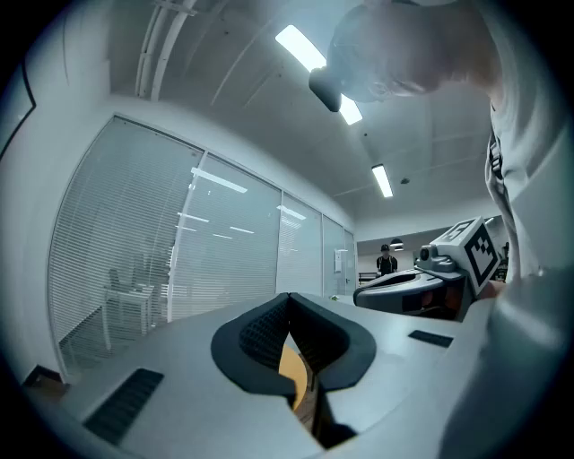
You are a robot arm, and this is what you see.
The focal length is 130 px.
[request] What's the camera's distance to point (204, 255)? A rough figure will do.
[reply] ~119 cm
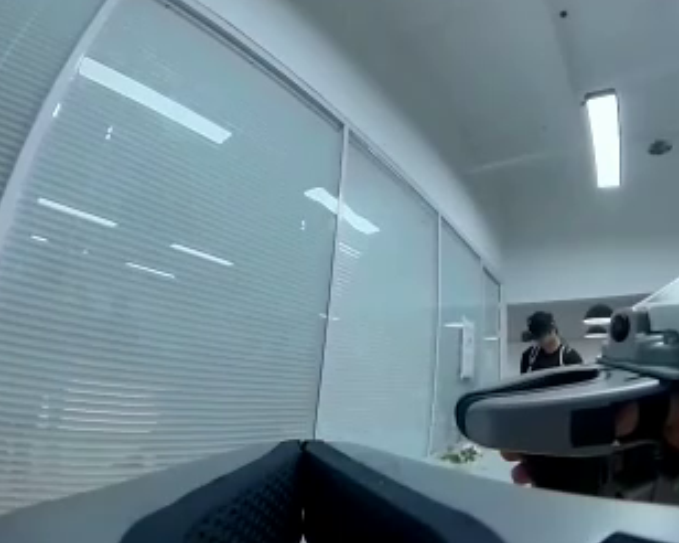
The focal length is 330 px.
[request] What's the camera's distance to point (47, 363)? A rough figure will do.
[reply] ~61 cm
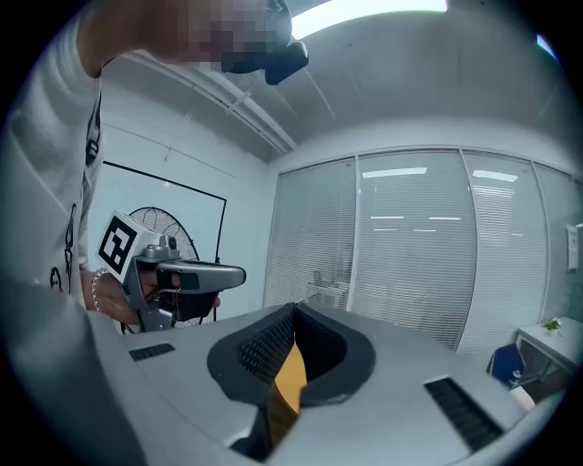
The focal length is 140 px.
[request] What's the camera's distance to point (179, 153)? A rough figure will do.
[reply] ~129 cm
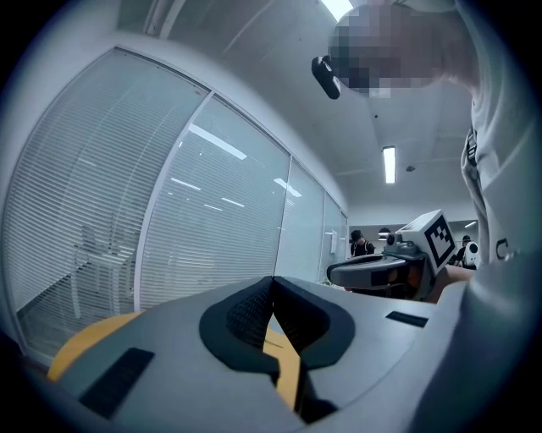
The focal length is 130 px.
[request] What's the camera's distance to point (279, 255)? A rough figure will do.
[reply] ~144 cm
